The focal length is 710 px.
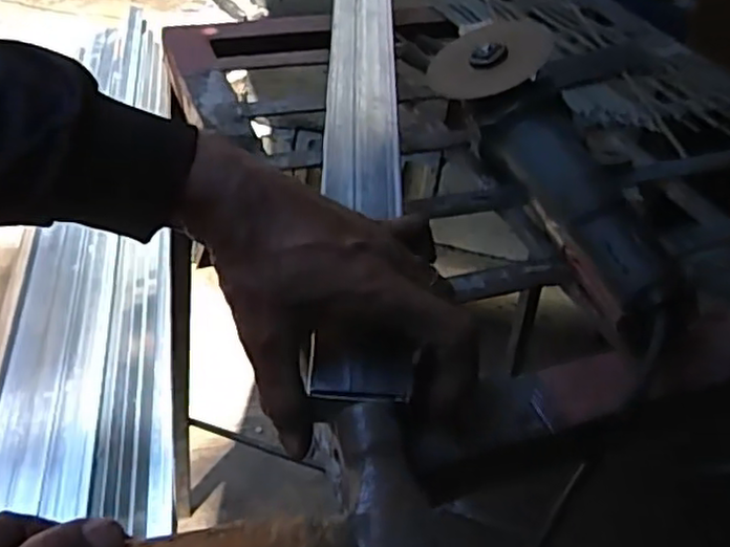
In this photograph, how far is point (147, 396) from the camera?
143.3 cm

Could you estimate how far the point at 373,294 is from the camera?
0.32 meters

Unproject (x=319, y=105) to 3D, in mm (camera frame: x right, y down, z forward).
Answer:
(-39, -144, 597)

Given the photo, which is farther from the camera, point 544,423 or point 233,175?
point 544,423

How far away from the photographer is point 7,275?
1685 mm

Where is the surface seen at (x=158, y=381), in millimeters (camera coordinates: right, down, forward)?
(-436, 229, 1486)

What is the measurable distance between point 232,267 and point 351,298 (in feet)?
0.18

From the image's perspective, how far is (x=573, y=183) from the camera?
0.45 metres

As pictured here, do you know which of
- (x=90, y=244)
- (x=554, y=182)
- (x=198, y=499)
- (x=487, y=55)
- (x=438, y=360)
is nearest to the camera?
(x=438, y=360)

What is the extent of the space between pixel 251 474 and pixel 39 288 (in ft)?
2.36

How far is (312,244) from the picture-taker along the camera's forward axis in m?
0.32

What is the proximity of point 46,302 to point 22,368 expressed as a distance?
21.5cm

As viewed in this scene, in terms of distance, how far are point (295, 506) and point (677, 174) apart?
3.181 feet

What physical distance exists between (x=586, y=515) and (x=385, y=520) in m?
1.04

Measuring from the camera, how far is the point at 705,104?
2.167 feet

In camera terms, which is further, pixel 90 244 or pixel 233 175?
pixel 90 244

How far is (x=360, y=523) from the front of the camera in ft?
0.97

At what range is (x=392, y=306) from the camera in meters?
0.32

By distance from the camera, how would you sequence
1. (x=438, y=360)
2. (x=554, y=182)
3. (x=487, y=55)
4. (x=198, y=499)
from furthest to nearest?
1. (x=198, y=499)
2. (x=487, y=55)
3. (x=554, y=182)
4. (x=438, y=360)

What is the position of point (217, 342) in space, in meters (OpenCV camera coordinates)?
(-0.353, 0.164, 1.685)

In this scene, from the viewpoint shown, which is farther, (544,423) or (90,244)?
(90,244)

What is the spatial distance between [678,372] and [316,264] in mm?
222

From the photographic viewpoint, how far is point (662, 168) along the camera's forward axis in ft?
1.89
